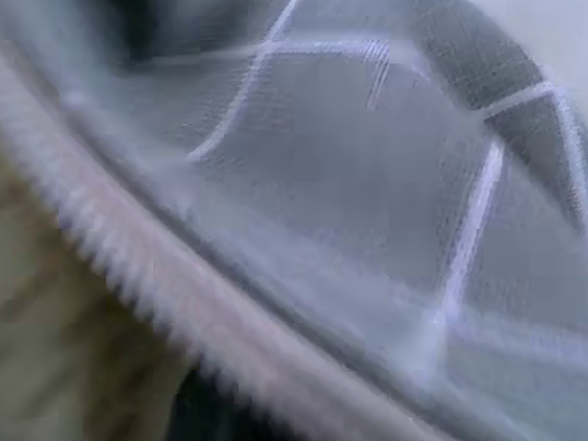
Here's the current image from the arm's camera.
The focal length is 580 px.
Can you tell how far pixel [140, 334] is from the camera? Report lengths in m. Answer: 0.067 metres
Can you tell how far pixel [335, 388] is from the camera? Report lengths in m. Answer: 0.053 metres
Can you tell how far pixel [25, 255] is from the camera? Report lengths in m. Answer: 0.068 metres
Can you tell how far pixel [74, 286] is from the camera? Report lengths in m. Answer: 0.068 metres
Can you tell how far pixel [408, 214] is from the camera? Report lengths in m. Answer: 0.065 metres
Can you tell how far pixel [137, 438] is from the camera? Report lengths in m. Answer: 0.065 metres
